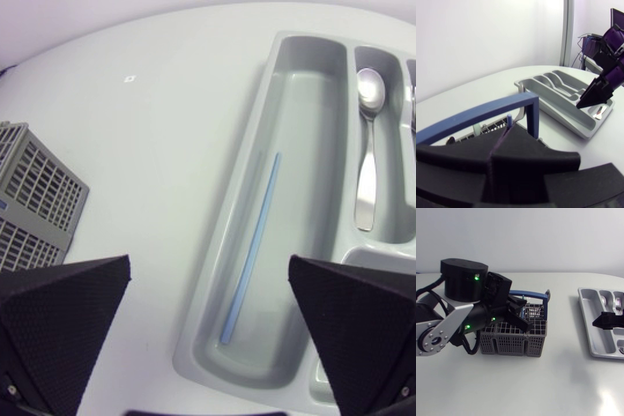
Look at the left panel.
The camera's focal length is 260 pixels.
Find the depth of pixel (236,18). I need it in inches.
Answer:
15.4 in
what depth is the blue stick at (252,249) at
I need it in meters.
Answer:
0.215 m
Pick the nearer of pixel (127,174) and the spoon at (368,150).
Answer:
The spoon at (368,150)
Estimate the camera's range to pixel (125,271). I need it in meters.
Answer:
0.097 m
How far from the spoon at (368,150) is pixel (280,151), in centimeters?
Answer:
9.1 cm
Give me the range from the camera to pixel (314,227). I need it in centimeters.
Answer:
20.8 cm
